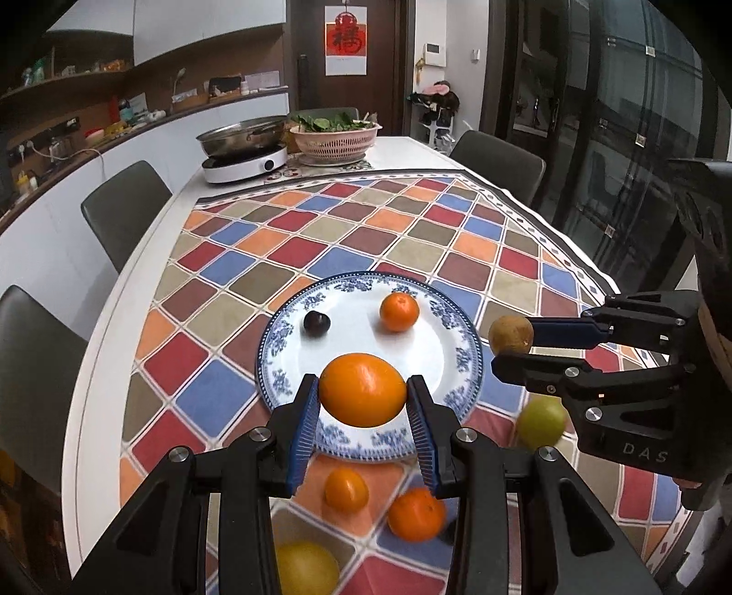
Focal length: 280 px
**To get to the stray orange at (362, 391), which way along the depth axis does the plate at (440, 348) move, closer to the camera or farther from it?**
closer

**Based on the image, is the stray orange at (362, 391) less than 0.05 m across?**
yep

